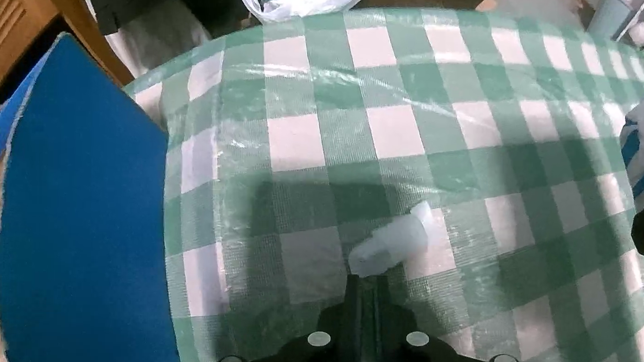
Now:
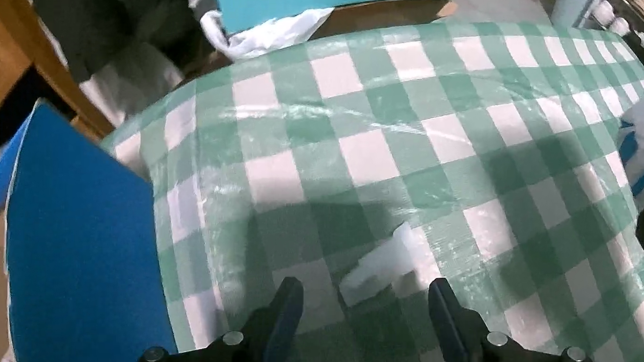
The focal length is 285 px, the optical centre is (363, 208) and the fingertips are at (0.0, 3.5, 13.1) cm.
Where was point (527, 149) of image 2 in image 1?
[553, 149]
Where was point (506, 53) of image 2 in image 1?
[543, 52]
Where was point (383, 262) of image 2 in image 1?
[397, 238]
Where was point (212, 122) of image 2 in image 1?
[239, 76]
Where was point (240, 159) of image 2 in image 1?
[263, 116]
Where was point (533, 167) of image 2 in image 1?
[558, 168]
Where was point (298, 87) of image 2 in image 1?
[331, 53]
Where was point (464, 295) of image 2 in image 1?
[474, 287]
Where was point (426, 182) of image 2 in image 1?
[450, 164]
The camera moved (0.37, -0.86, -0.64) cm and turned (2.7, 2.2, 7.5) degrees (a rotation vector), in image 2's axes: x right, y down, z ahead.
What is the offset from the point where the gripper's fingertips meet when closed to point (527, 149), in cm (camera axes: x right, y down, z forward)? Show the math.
In image 1: (553, 149)
Lens distortion: too large to triangulate
Depth ≈ 19.0 cm
Right of the camera ≈ 12.6 cm
Down from the camera ≈ -4.5 cm
From the fingertips = (right, down, depth) - fingertips = (12.6, -4.5, 19.0) - (0.0, 3.5, 13.1) = (12.6, -8.0, 5.9) cm
Is that point where the fingertips would close? no
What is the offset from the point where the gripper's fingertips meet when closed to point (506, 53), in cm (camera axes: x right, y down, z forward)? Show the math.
In image 1: (543, 52)
Lens distortion: too large to triangulate
Depth ≈ 20.7 cm
Right of the camera ≈ 13.0 cm
Down from the camera ≈ -14.2 cm
From the fingertips = (right, down, depth) - fingertips = (13.0, -14.2, 20.7) - (0.0, 3.5, 13.1) = (13.0, -17.7, 7.6) cm
Is that point where the fingertips would close? no
